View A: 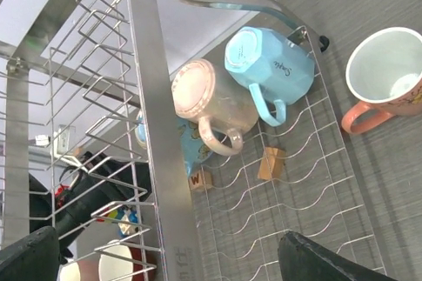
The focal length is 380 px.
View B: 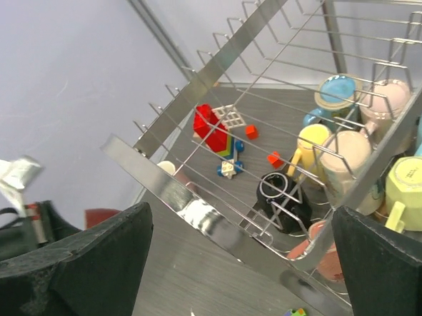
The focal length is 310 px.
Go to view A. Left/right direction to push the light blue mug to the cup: right.
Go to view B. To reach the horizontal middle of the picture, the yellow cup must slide left.
